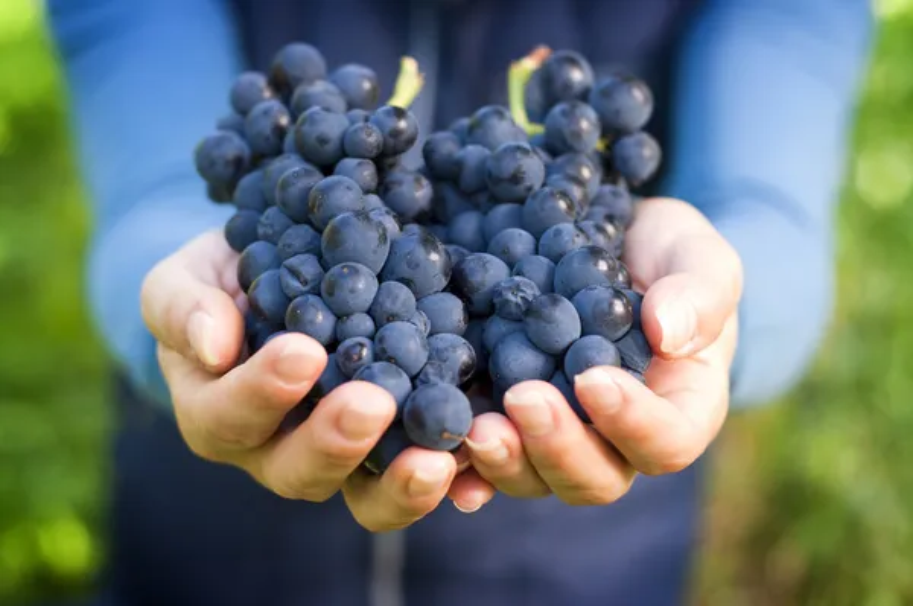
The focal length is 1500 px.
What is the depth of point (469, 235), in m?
0.411
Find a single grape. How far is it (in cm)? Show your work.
Position in the image: (419, 264)
Endpoints: (390, 248), (449, 279)
Size in the image = sqrt((449 - 390)^2 + (279 - 248)^2) = 67 px
Real size ≈ 1.7 cm
Distance from the camera = focal length * real size / size in the image = 1500 * 1.7 / 67 = 38.1 cm
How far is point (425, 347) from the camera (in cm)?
37.0
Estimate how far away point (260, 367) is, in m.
0.357
